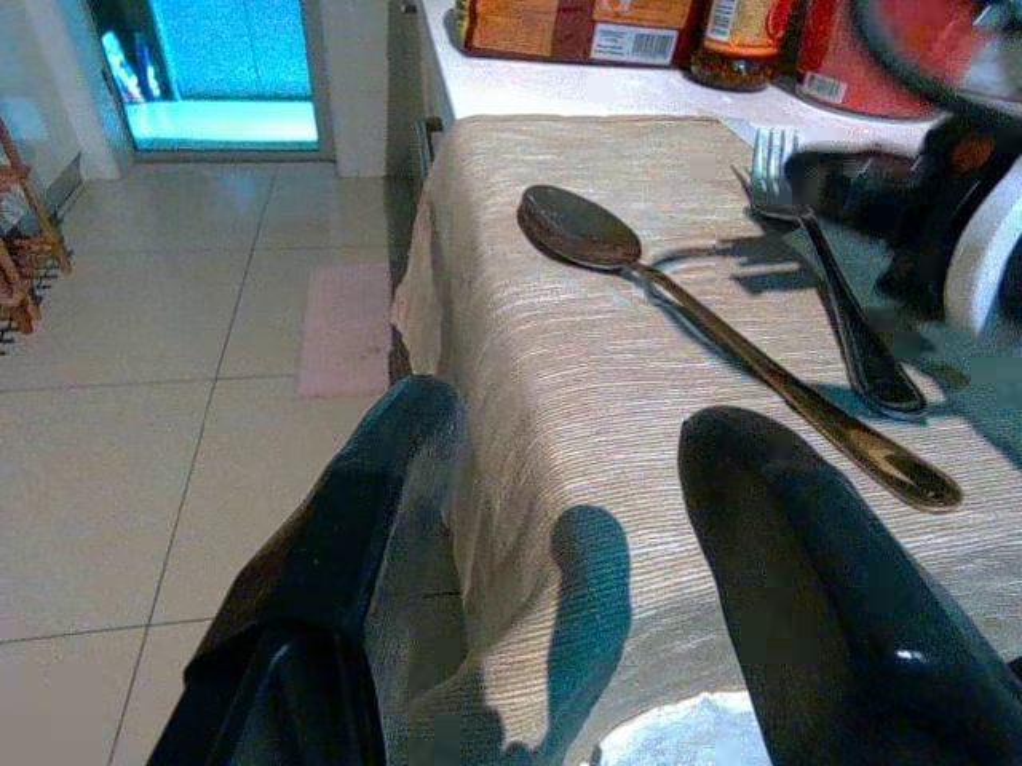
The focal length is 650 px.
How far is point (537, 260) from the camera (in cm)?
25.9
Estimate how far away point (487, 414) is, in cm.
22.3
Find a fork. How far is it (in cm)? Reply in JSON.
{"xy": [842, 311], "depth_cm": 24.3}
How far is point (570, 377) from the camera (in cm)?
20.7
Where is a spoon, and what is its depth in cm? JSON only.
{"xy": [703, 318], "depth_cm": 23.3}
